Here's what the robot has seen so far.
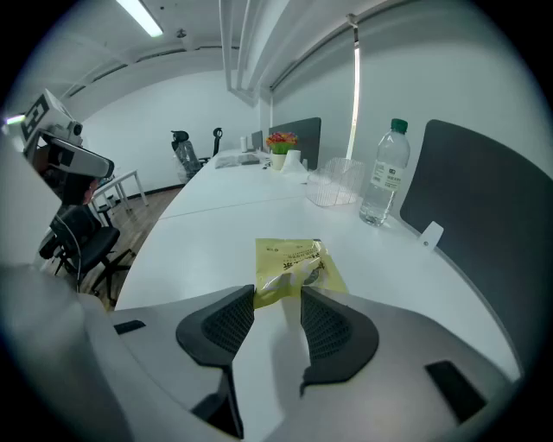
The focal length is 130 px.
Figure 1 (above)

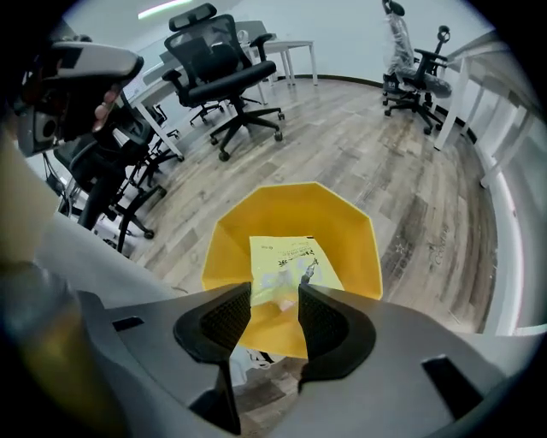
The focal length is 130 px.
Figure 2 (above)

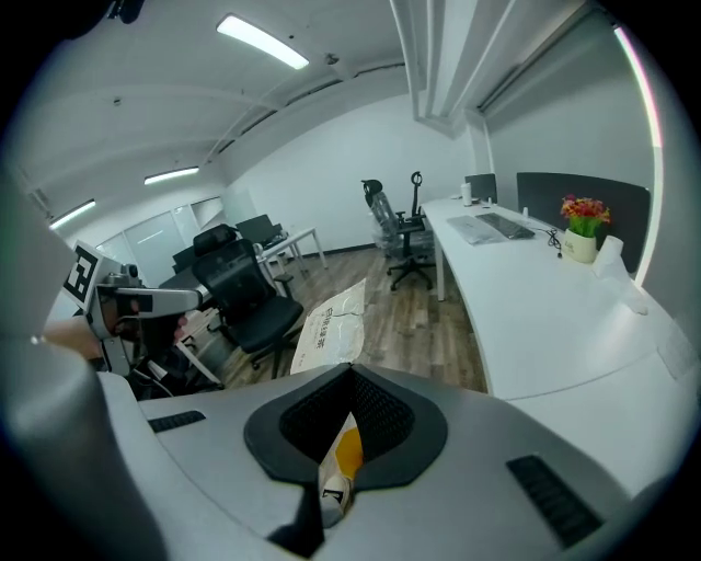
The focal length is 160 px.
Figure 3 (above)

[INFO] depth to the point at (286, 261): 158 inches
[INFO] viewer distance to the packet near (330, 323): 6 inches
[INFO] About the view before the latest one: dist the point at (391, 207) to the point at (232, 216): 22 inches
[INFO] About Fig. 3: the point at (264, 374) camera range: 47 inches
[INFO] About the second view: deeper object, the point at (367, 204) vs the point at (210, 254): The point at (367, 204)
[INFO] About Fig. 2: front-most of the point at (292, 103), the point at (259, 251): The point at (259, 251)
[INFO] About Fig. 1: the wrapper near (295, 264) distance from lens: 5 inches
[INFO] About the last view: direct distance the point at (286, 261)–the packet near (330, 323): 167 inches
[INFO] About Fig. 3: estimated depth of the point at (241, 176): 124 inches
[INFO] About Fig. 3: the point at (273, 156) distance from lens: 108 inches
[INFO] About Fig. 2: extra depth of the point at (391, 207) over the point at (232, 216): 8 inches
